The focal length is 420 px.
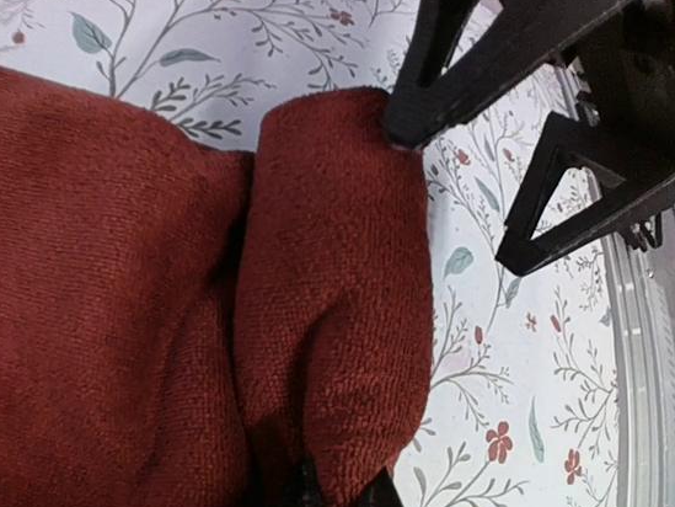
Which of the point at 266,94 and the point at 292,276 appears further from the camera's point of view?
the point at 266,94

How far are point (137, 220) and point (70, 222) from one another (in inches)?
0.70

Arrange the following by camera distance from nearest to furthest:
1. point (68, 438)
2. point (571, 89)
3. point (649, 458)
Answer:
point (68, 438) → point (649, 458) → point (571, 89)

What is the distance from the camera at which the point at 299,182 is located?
0.102m

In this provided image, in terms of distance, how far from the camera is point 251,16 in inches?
7.58

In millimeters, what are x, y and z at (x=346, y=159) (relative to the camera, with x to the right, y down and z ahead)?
(2, -23, 101)

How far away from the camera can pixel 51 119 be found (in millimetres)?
95

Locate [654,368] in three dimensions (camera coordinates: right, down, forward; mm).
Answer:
(258, 92, 265)

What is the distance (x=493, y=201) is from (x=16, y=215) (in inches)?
8.76

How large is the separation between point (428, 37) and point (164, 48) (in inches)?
4.60

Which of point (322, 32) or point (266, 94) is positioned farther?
point (322, 32)

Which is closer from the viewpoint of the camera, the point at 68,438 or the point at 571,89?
the point at 68,438

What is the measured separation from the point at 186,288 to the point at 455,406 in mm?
110

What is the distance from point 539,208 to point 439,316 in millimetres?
60

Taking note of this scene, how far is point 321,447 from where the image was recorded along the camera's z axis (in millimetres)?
79

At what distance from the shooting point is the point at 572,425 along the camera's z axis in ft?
0.605

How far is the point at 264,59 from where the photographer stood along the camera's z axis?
0.597ft

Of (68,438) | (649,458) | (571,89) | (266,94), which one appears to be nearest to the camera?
(68,438)

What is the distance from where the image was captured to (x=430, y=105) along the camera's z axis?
0.302ft

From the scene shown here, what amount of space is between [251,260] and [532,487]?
6.26 inches

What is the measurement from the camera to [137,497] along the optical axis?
7.9 cm

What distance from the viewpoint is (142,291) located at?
0.315ft

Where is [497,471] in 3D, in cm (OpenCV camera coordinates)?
(6.6, 9.0, 14.8)
